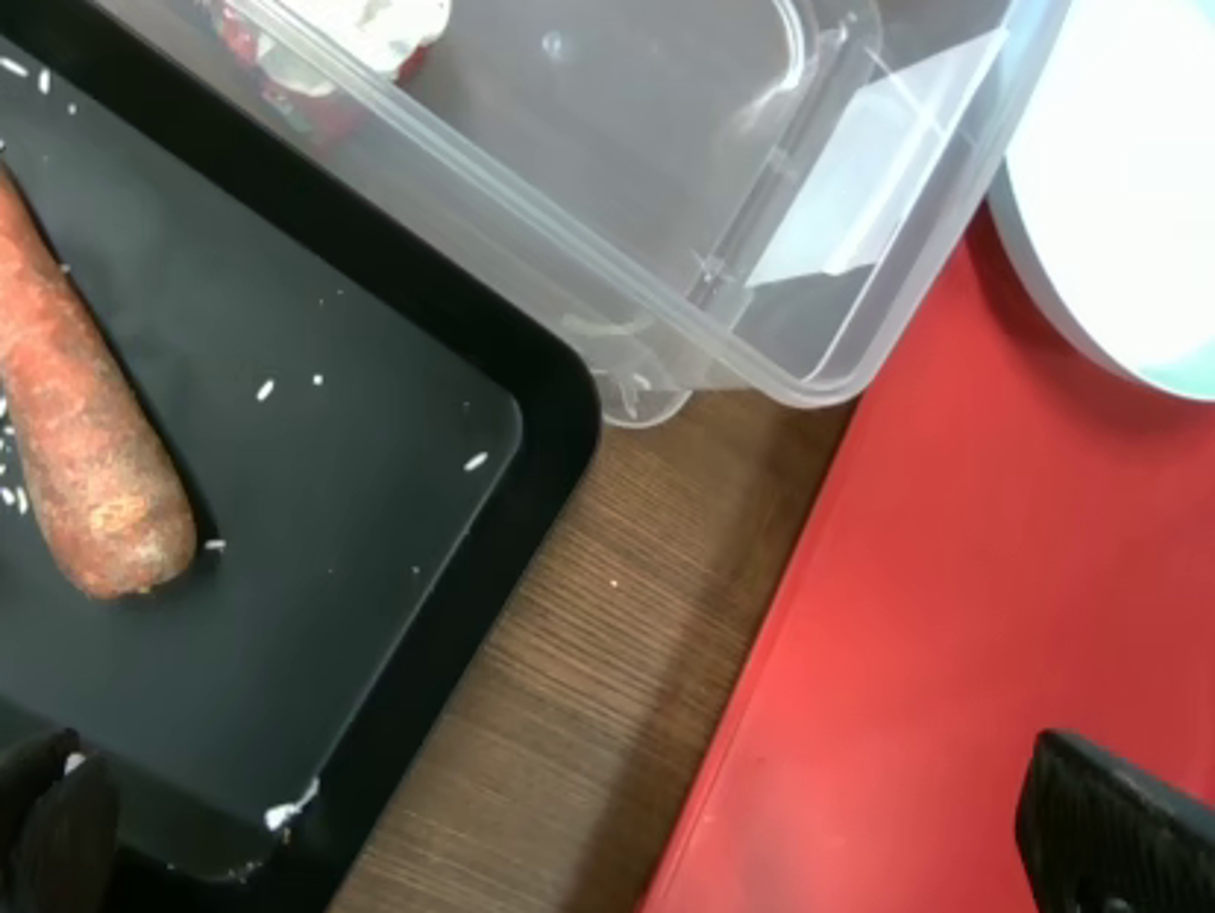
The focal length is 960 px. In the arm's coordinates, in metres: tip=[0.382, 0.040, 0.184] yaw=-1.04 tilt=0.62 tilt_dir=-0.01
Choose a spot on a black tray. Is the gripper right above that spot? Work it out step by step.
Black tray: at (259, 679)
Where the gripper would land: (329, 596)
Gap right in the picture ≈ -0.019 m
Gap up in the picture ≈ -0.024 m
Picture right, in the arm's axes = (cos(yaw), sin(yaw)) = (cos(-1.04), sin(-1.04)) = (0.506, -0.862)
Picture up, in the arm's axes = (-sin(yaw), cos(yaw)) = (0.862, 0.506)
Move = gap right × picture right + gap up × picture up = -0.019 × (0.506, -0.862) + (-0.024) × (0.862, 0.506) = (-0.030, 0.004) m
Target = tip + move = (0.382, 0.040) + (-0.030, 0.004) = (0.352, 0.044) m
Length of the move = √((-0.030)² + 0.004²) = 0.030 m
Lined up (within 0.02 m)? 0.030 ≥ 0.02, so no
